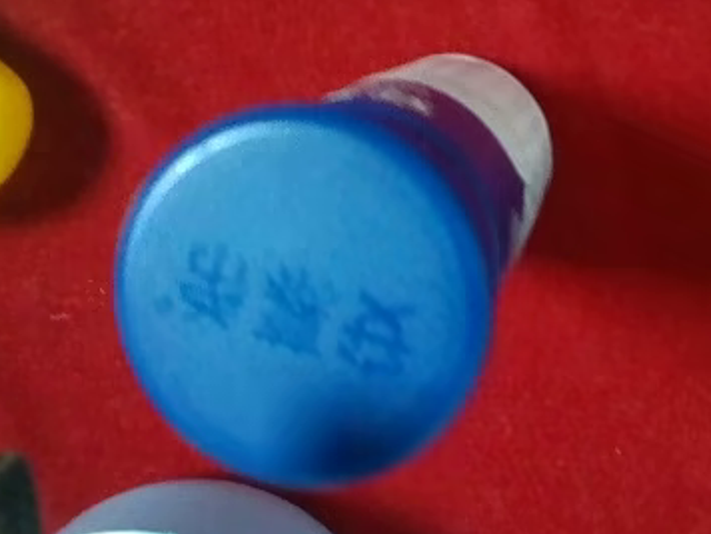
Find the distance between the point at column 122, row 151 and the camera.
About 34 cm
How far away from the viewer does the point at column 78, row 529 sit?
About 31 cm
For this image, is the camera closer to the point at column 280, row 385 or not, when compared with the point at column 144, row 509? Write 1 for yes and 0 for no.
1
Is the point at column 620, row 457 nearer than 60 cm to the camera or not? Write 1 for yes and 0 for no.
1
